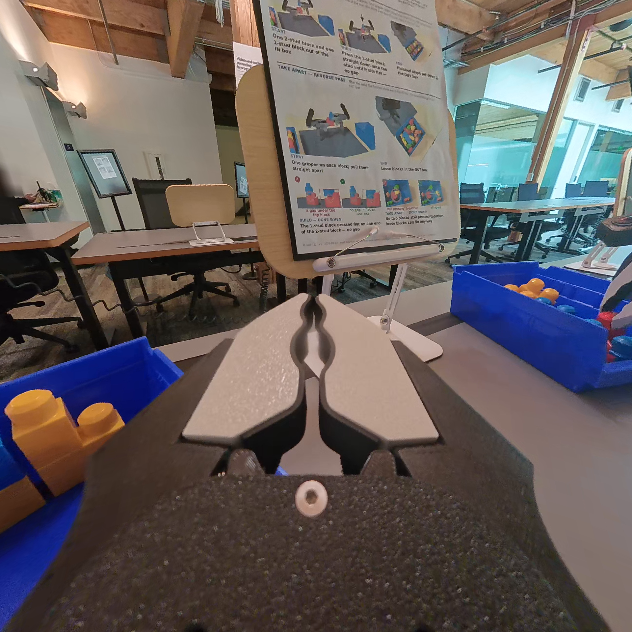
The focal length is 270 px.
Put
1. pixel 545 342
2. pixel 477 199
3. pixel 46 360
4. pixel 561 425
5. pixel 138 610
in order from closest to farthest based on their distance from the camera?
pixel 138 610
pixel 561 425
pixel 545 342
pixel 46 360
pixel 477 199

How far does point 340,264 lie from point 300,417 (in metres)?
0.271

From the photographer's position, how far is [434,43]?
39.2cm

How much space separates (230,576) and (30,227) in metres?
2.199

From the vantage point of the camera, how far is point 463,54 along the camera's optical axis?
4.861m

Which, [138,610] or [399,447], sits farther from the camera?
[399,447]

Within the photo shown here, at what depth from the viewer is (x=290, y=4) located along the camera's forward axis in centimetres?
29.7

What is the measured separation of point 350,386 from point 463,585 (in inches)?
1.73

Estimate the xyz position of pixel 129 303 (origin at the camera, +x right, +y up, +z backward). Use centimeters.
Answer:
(-115.6, 7.9, -164.7)

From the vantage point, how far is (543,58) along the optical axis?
4.913 m

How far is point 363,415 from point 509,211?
134.39 inches

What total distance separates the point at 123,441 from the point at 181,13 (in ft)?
17.843

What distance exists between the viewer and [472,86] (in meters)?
4.981

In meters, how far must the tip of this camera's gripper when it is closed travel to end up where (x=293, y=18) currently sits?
0.363

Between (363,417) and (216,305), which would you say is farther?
(216,305)

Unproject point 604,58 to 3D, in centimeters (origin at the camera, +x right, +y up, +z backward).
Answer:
(523.2, 465.9, -480.2)

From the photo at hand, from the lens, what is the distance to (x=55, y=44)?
4417 millimetres

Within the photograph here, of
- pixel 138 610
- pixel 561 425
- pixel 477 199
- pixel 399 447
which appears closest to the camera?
pixel 138 610

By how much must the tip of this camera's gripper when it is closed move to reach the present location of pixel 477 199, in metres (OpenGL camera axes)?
(2.131, 1.521, -3.354)

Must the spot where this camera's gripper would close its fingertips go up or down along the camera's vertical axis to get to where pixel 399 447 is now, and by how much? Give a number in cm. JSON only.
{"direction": "down", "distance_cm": 4.0}

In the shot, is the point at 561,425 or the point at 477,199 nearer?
the point at 561,425

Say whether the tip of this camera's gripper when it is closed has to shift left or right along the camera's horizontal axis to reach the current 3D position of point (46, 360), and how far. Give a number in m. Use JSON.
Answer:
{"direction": "left", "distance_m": 1.641}

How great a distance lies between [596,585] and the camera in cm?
18.5

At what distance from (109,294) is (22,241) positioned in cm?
173.2

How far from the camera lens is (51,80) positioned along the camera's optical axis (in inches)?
123.82

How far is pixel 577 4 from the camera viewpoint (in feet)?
11.761

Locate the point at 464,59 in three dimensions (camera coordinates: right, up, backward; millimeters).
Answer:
(2750, 4731, -4895)
